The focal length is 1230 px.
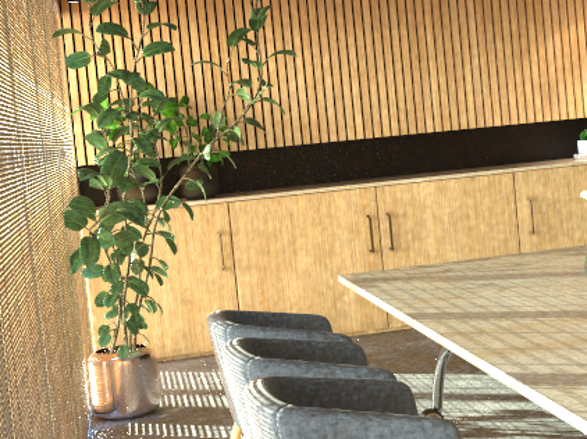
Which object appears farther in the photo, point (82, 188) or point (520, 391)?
point (82, 188)

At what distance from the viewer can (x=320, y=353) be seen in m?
5.34

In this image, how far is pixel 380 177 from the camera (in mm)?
11160

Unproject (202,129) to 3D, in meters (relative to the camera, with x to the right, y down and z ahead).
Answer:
(-0.75, -0.74, 10.29)

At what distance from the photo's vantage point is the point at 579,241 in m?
10.6

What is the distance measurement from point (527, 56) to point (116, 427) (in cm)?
528

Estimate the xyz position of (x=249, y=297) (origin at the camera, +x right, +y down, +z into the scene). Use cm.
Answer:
(-35, 64, 1025)

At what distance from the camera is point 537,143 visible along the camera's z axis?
11.4m

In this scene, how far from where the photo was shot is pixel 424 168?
11215 mm

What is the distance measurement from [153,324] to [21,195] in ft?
18.5

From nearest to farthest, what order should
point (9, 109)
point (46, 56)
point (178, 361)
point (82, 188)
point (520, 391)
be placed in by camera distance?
point (520, 391) → point (9, 109) → point (46, 56) → point (178, 361) → point (82, 188)

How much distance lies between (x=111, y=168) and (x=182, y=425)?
1690mm

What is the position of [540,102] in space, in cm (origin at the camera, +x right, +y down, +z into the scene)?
(226, -108, 1112)

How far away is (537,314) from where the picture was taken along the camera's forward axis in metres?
5.01

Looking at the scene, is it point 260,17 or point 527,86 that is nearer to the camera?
point 260,17

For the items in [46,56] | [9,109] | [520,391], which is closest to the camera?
[520,391]

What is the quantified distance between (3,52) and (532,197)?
6.83 meters

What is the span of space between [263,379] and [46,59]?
3761 millimetres

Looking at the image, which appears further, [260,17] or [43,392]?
[260,17]

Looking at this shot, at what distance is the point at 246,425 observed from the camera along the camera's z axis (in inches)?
191

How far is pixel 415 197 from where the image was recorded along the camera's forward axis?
34.1 ft

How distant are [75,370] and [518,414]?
2543 mm

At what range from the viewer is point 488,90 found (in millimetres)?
11049
